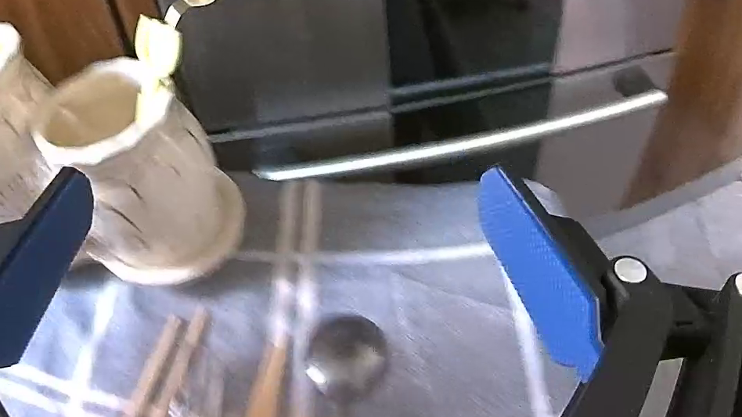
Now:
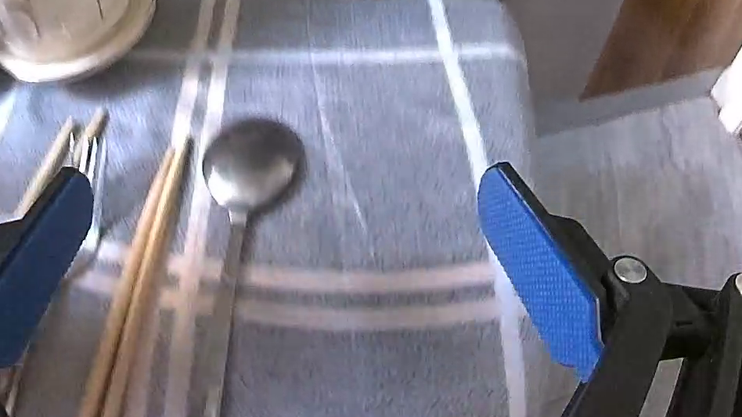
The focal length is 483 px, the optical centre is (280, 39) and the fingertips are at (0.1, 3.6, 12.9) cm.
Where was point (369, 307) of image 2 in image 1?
out of view
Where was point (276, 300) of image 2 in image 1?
out of view
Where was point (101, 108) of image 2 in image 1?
[202, 306]
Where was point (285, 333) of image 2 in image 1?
out of view
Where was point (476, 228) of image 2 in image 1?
[525, 395]
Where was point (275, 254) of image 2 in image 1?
out of view
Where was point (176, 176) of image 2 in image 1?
[278, 367]
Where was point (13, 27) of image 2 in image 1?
[123, 245]
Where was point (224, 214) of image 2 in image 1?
[323, 399]
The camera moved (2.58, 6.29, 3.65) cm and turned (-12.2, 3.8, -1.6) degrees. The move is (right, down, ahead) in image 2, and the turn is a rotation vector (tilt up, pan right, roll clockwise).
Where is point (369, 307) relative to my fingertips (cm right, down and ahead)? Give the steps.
In image 1: out of view, so can't triangulate
Estimated depth ≈ 15.0 cm
Right of the camera ≈ 3.2 cm
Down from the camera ≈ 9.5 cm
From the fingertips = (right, down, depth) - fingertips = (3.2, 9.5, 15.0) - (0.1, 3.6, 12.9) = (3.1, 5.9, 2.1) cm
If I closed now, would that point be between the fingertips? no
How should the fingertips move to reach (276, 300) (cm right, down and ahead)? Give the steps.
In image 1: out of view, so can't triangulate
Estimated depth ≈ 15.6 cm
Right of the camera ≈ -0.2 cm
Down from the camera ≈ 9.4 cm
From the fingertips = (right, down, depth) - fingertips = (-0.2, 9.4, 15.6) - (0.1, 3.6, 12.9) = (-0.3, 5.8, 2.7) cm
If I closed now, would that point be between the fingertips? no
